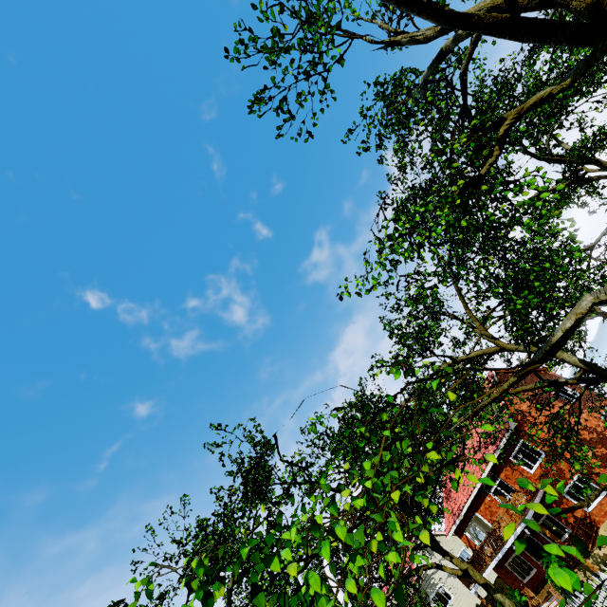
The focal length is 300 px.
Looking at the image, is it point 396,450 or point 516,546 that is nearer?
point 516,546

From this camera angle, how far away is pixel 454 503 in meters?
25.8

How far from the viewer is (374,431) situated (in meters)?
3.71

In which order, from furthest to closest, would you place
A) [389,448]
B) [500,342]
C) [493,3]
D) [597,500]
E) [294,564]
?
[597,500] → [500,342] → [493,3] → [389,448] → [294,564]

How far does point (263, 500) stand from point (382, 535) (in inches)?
469

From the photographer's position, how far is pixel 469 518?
24.7 metres

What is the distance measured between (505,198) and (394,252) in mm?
2494

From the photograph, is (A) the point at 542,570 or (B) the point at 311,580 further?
(A) the point at 542,570

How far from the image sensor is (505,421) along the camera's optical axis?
20484mm

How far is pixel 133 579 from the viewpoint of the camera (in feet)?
9.47

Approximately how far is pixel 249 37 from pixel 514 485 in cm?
2836

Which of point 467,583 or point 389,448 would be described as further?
point 467,583

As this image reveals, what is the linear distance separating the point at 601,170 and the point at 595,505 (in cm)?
1982

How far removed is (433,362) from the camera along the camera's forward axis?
11.7 ft

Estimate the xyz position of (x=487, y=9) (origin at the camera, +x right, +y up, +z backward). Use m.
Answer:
(3.05, 4.89, -5.04)

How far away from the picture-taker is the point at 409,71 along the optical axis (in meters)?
10.2

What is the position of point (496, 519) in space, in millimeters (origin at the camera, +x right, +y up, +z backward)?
(14547, -16263, -22875)

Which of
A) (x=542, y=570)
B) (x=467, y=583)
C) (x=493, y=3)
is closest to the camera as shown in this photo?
(x=493, y=3)

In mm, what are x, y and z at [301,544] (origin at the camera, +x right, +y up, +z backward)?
(-19, -1967, -2473)

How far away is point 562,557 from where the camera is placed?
18094 millimetres

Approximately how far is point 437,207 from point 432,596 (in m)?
38.3

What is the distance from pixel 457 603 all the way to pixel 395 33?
42.1 meters

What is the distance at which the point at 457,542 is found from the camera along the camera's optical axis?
108 feet
